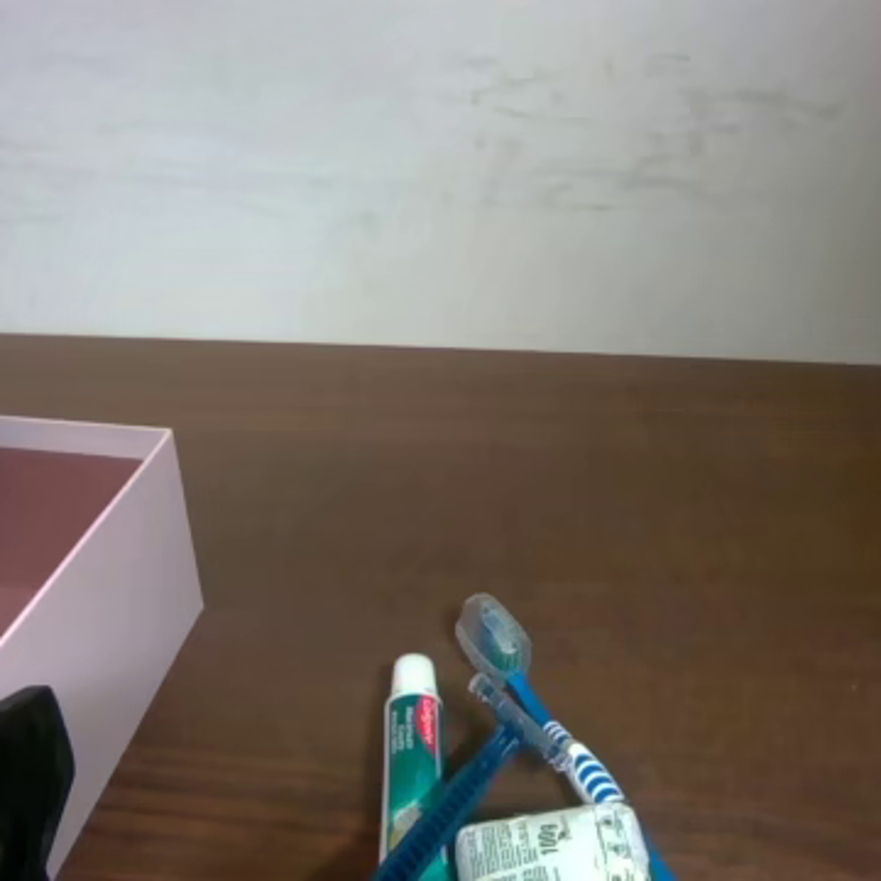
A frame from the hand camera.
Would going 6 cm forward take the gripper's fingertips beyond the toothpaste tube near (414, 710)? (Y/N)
N
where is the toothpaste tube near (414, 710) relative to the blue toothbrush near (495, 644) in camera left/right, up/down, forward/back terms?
Left by 3.1 cm, down by 1.4 cm, back by 3.7 cm
